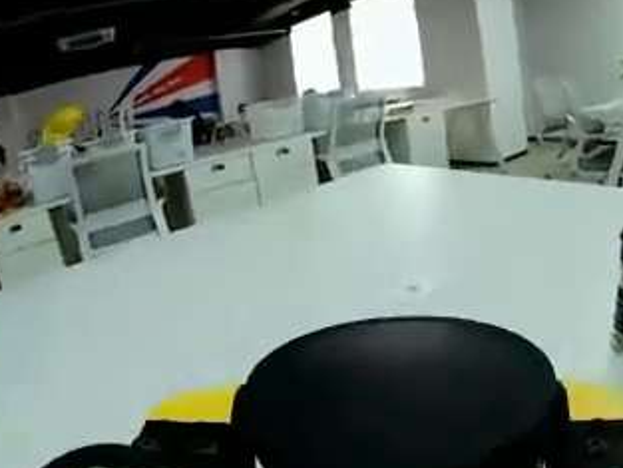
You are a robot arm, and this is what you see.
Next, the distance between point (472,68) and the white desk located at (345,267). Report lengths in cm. About 385.4 centimeters
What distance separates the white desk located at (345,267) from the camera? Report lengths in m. About 0.576 meters
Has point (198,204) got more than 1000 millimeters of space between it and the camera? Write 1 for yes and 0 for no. 1
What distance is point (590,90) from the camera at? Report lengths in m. About 3.761 meters
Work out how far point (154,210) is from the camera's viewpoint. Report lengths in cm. About 210.6 centimeters
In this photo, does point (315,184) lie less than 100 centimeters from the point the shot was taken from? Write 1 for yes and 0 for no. 0
